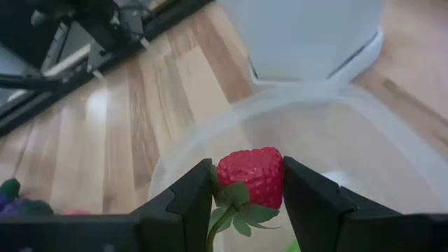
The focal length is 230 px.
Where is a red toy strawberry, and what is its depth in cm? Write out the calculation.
Pixel: (248, 172)
Opposite edges: (214, 198), (281, 201)
Apparent size = sqrt((281 - 214)^2 + (201 - 198)^2) = 67 px
Actual size ≈ 2.8 cm
Depth = focal length * actual size / apparent size = 230 * 2.8 / 67 = 9.6 cm
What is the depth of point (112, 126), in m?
0.325
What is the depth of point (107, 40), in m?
0.400
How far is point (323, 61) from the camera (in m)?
0.177
